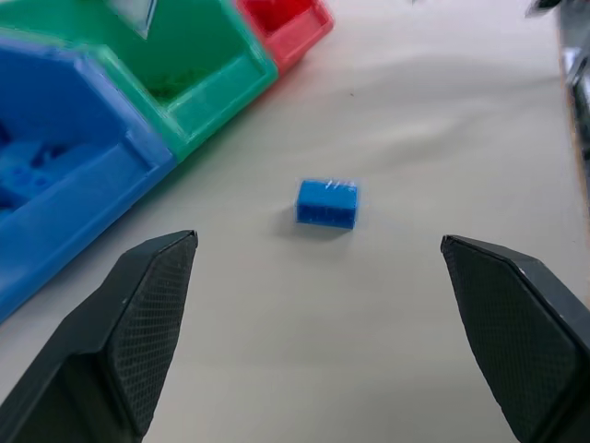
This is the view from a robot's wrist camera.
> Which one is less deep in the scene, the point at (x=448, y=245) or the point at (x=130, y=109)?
That's the point at (x=448, y=245).
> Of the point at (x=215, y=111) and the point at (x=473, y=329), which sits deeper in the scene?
the point at (x=215, y=111)
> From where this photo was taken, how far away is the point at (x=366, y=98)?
The depth is 30.1 centimetres.
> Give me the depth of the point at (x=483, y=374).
It's about 7.9 centimetres away.
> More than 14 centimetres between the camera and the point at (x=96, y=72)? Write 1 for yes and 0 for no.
1
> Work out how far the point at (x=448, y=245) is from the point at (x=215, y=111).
It's about 17.0 centimetres.
